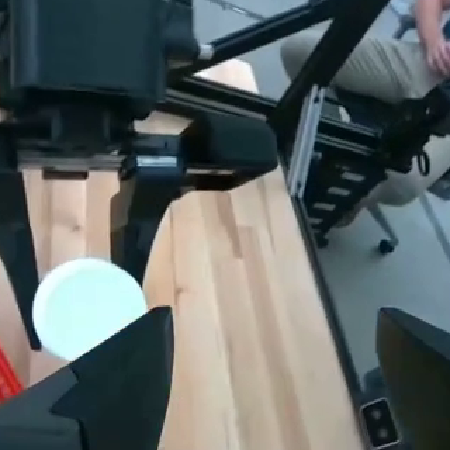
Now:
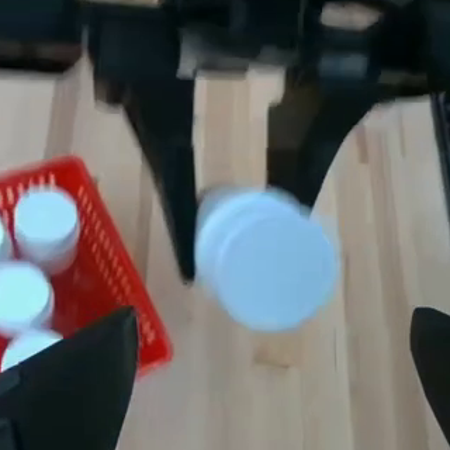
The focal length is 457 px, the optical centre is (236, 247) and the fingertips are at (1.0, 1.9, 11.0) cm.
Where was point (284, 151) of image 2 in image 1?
[117, 230]
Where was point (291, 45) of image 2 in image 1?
[107, 147]
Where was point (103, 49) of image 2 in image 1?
out of view
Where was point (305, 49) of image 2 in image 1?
[126, 152]
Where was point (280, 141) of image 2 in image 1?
[115, 224]
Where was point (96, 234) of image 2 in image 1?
out of view
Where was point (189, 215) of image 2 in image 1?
[30, 291]
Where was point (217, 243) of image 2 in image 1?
[43, 298]
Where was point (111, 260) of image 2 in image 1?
out of view
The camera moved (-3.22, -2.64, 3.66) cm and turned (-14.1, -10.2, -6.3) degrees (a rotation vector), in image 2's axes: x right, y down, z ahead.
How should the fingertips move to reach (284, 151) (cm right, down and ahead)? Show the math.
Match in image 1: (117, 230)
Lens distortion: small
Corrected for the turn = (117, 230) rotated by (14.1, 10.2, 6.3) degrees = (207, 107)
Shift in x = 207 − 284 = -77 px
Pixels from centre = 207 − 236 = -29 px
Depth = (focal length × move right − pixels from centre × move ahead) / shift = (457 × (-3.22) − (-29) × 3.66) / (-77) = (-1471.54 − (-106.14)) / (-77) = -1365.4 / (-77) = 17.7 cm
Right of the camera = (x − centre x) × depth / focal length = (284 − 236) × 17.7 / 457 = 1.9 cm
Down from the camera = (y − centre y) × depth / focal length = (151 − 247) × 17.7 / 457 = -3.7 cm
Offset = (right, down, depth) − fingertips = (1.9, -3.7, 17.7) − (1.0, 1.9, 11.0) = (0.9, -5.6, 6.7) cm
Between the fingers? no
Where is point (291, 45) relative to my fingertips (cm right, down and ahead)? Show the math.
Match in image 1: (107, 147)
Lens distortion: small
Corrected for the turn = (107, 147) rotated by (14.1, 10.2, 6.3) degrees = (203, 15)
Shift in x = 203 − 291 = -88 px
Pixels from centre = 203 − 236 = -33 px
Depth = (focal length × move right − pixels from centre × move ahead) / shift = (457 × (-3.22) − (-33) × 3.66) / (-88) = (-1471.54 − (-120.78)) / (-88) = -1350.76 / (-88) = 15.3 cm
Right of the camera = (x − centre x) × depth / focal length = (291 − 236) × 15.3 / 457 = 1.8 cm
Down from the camera = (y − centre y) × depth / focal length = (45 − 247) × 15.3 / 457 = -6.8 cm
Offset = (right, down, depth) − fingertips = (1.8, -6.8, 15.3) − (1.0, 1.9, 11.0) = (0.8, -8.7, 4.3) cm
Between the fingers? no
